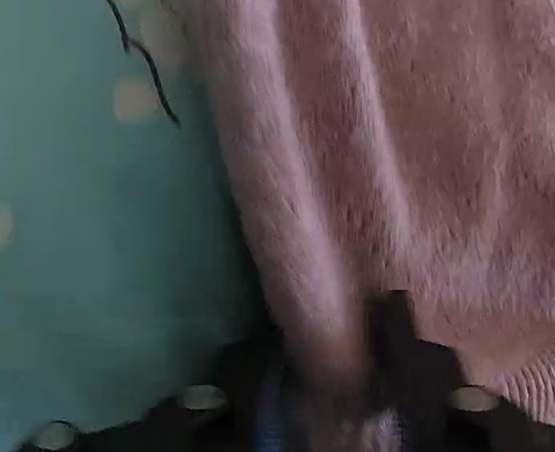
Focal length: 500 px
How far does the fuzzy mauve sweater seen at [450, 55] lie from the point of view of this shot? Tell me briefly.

The camera is 16 centimetres from the fuzzy mauve sweater seen at [450, 55].

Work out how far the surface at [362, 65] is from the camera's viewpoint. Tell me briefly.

Close to 13 centimetres.

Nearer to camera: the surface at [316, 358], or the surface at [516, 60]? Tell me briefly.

The surface at [316, 358] is closer.

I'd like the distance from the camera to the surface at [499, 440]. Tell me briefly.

Close to 7 centimetres.

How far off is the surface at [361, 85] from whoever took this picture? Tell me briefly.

It's roughly 13 centimetres from the lens.

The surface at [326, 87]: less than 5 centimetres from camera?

nope

